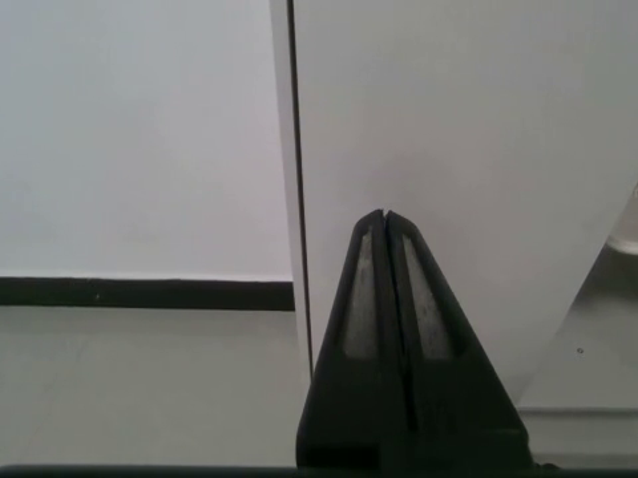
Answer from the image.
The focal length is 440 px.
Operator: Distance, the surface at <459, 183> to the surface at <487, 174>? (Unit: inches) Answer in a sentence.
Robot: It comes to 0.8 inches.
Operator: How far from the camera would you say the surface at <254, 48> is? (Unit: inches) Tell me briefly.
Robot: Around 21.9 inches.
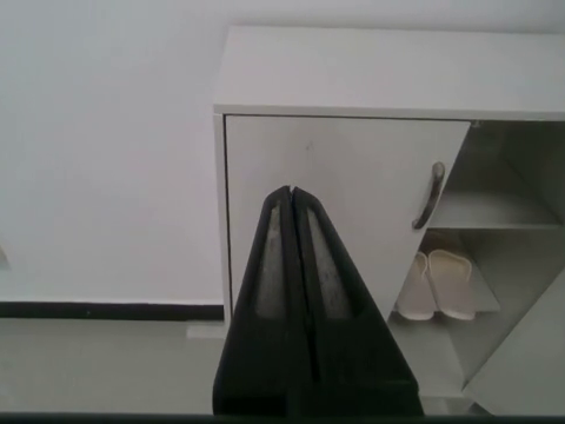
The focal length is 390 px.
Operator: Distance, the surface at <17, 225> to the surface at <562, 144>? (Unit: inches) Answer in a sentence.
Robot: It comes to 43.0 inches.
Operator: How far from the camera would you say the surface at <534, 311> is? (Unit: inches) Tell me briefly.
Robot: Around 26.7 inches.
